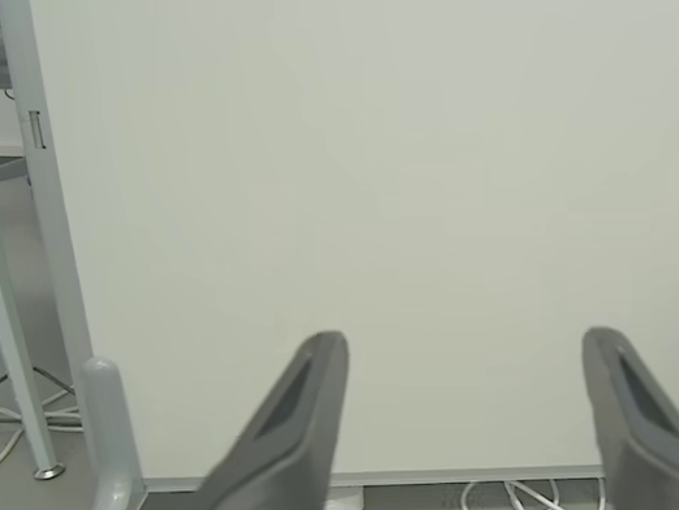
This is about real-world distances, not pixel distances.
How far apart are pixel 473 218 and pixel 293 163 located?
193 mm

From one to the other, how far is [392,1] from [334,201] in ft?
0.665

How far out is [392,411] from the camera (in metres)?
0.766

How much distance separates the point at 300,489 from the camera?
3.29 inches

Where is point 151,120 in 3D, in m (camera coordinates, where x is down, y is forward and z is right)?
(-0.130, 0.684, -0.177)

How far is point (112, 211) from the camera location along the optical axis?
0.720 metres

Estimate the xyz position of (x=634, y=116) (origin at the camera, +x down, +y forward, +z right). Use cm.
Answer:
(-14.5, 62.0, 30.0)

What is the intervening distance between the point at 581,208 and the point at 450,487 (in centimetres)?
44.9

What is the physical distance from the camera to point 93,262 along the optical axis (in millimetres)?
742

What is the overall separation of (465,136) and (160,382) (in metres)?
0.448

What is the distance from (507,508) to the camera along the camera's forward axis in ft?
2.673

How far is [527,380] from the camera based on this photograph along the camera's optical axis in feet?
2.401

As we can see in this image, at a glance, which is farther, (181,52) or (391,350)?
(391,350)

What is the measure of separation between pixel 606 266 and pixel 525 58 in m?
0.243

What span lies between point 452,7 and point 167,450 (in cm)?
60.3

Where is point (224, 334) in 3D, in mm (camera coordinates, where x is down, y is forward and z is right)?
(90, 755, -124)

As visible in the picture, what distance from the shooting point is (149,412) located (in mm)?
801

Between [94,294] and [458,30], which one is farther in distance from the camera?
[94,294]

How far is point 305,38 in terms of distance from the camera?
2.098 ft

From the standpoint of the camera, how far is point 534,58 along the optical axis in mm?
617
